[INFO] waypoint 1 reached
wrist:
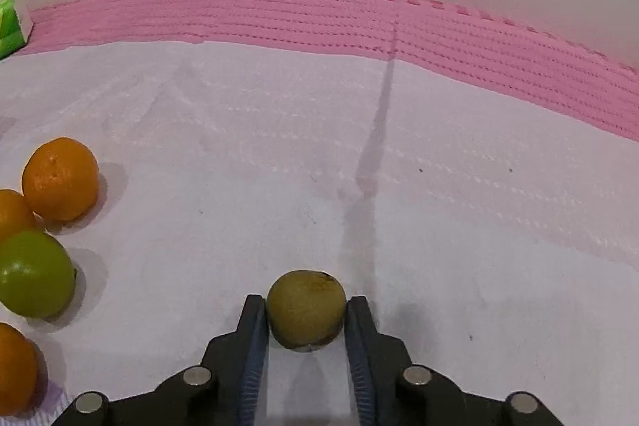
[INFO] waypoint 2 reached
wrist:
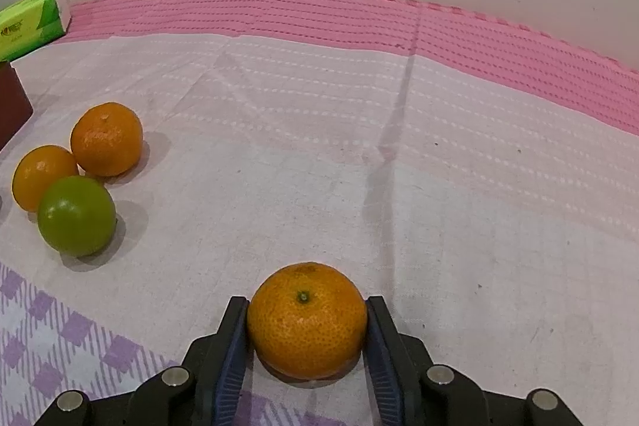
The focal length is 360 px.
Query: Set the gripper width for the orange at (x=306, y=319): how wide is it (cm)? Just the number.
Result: 3.6
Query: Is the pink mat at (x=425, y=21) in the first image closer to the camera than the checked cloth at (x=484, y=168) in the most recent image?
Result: No.
